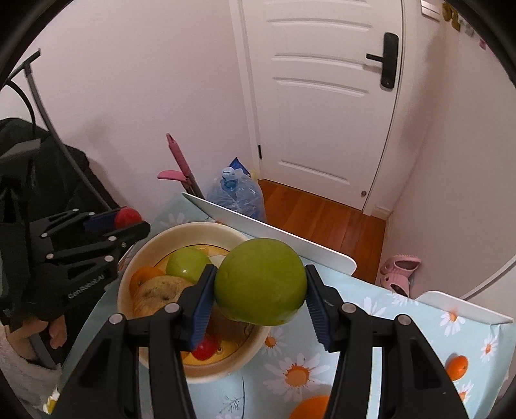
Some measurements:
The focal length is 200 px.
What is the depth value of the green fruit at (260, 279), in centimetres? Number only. 8.9
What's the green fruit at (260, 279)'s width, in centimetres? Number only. 4.7
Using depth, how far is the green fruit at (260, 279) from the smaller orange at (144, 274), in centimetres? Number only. 17.6
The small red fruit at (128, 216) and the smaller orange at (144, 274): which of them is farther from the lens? smaller orange
